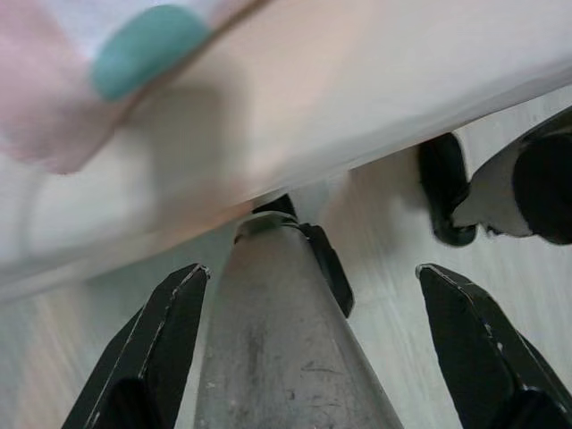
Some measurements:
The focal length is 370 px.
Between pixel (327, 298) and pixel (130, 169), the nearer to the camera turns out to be pixel (130, 169).
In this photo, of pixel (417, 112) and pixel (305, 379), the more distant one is pixel (417, 112).
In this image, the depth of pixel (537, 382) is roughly 0.067 meters.
